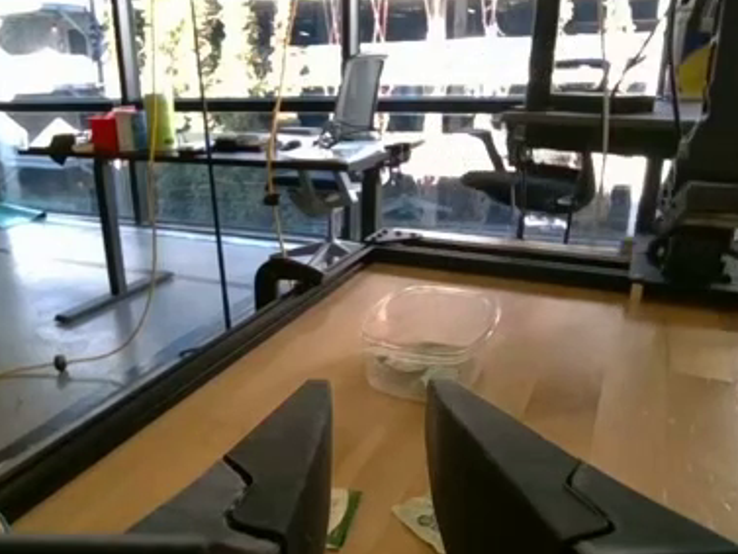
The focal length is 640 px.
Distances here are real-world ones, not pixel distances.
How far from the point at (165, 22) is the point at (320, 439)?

3.73 meters

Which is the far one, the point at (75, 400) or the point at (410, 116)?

the point at (410, 116)

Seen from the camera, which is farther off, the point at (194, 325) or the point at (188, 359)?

the point at (194, 325)

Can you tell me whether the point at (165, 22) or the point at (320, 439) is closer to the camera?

the point at (320, 439)

